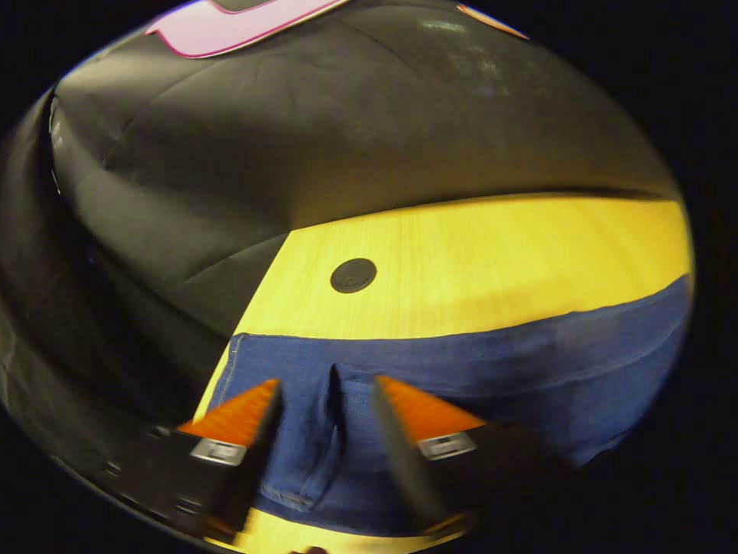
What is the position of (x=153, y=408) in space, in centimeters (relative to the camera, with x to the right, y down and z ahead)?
(-39.7, 29.3, 26.6)

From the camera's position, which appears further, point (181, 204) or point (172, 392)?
point (172, 392)

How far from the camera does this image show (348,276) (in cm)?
24.5

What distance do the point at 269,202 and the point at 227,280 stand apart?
19.0cm

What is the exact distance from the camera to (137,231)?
0.903ft

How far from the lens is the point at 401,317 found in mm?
194

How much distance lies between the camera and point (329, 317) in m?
0.213

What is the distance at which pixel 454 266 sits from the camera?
216 mm

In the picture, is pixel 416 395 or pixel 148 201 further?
pixel 148 201

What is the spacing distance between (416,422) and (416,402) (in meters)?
0.019

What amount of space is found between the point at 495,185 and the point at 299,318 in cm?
28.2

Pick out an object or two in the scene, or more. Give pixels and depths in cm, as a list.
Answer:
- wooden table (447, 261): 22.3 cm
- jeans (486, 362): 14.1 cm

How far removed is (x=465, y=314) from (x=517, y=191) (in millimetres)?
212

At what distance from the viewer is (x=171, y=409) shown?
12.05 inches

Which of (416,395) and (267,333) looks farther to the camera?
(267,333)

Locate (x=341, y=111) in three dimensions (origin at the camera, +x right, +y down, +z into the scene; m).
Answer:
(-0.017, -0.190, 0.196)

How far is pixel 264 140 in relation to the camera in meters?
0.218

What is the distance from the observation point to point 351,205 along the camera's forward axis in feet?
0.971
